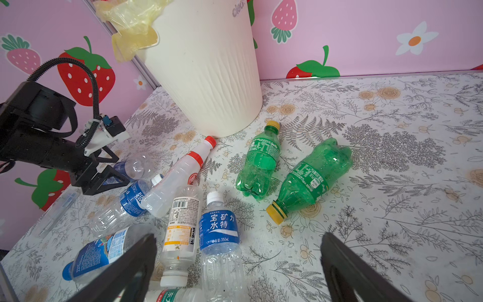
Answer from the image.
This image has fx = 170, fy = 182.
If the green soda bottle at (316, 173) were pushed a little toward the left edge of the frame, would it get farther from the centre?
no
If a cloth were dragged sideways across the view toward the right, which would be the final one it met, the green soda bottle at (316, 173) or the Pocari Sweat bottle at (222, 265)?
the green soda bottle
